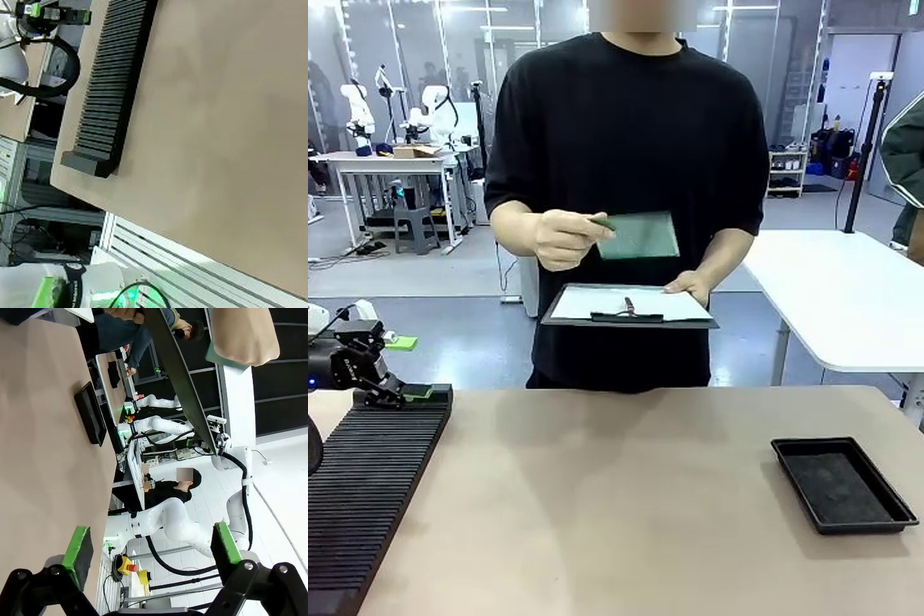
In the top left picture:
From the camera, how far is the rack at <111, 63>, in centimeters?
Around 93.9 cm
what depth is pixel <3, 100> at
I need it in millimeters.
Around 2255 mm
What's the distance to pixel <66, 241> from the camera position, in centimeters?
Around 270.4 cm
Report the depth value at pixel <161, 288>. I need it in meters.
Around 0.940 m
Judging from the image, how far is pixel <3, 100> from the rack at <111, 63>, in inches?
Around 58.8 in
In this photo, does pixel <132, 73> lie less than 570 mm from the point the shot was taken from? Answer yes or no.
No
